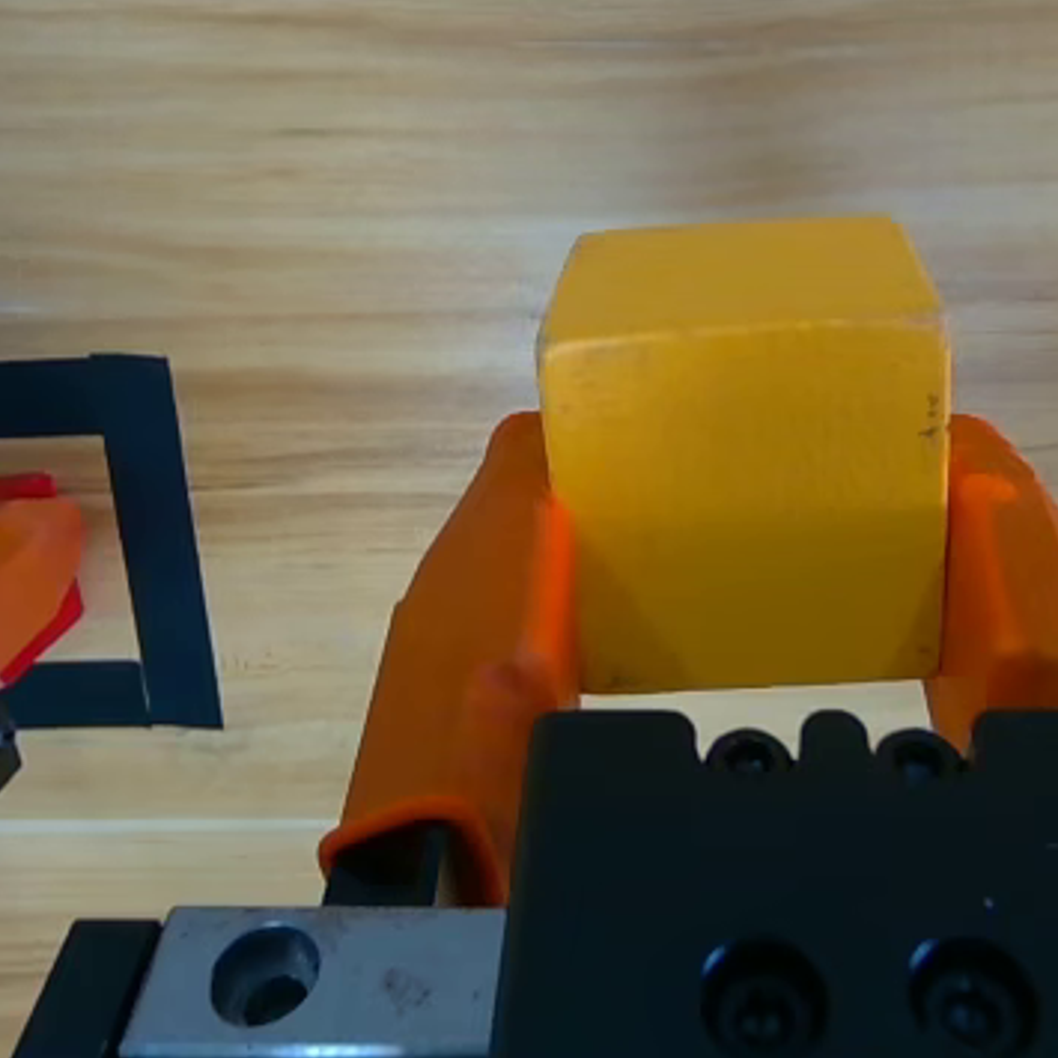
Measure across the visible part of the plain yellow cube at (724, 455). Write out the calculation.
Physical size ≈ 4.0 cm
Opposite edges: (550, 464), (946, 444)
Size in pixels = √((946 − 550)² + (464 − 444)²) = 397 px
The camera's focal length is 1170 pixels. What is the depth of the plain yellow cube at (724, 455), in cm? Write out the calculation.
Depth = focal length × physical size ÷ size in pixels = 1170 × 4.0 ÷ 397 = 11.8 cm
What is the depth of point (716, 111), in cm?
26.4
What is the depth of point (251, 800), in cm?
31.6
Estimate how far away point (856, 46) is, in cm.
25.9
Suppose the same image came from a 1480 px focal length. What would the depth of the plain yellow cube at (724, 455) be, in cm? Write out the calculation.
Depth = focal length × physical size ÷ size in pixels = 1480 × 4.0 ÷ 397 = 14.9 cm
